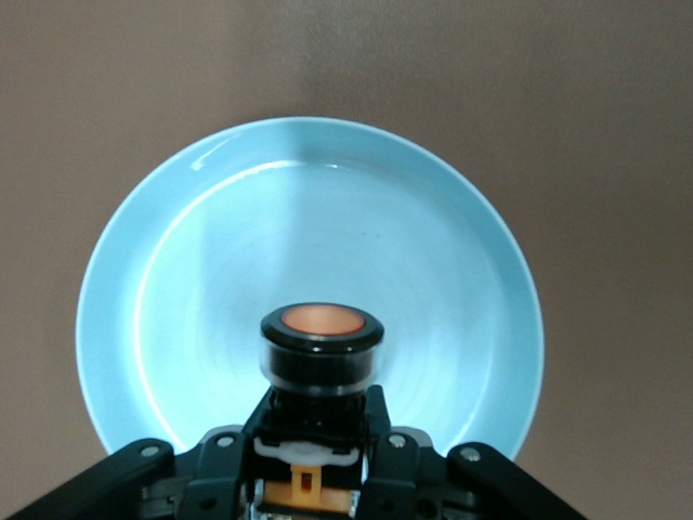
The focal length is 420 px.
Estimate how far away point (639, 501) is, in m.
0.192
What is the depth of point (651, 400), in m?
0.186
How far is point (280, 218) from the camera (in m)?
0.172
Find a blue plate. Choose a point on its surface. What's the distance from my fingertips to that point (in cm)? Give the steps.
Where the fingertips would meet: pixel (323, 423), depth ≈ 16.4 cm
Blue plate: pixel (273, 213), depth ≈ 17.1 cm
Ahead = object depth - fingertip depth = 17.1 - 16.4 = 0.7 cm
Right of the fingertips ≈ -2.1 cm
Down from the fingertips ≈ -8.3 cm
Distance = sqrt(ahead^2 + right^2 + down^2) = sqrt(0.7^2 + (-2.1)^2 + (-8.3)^2) = 8.6 cm
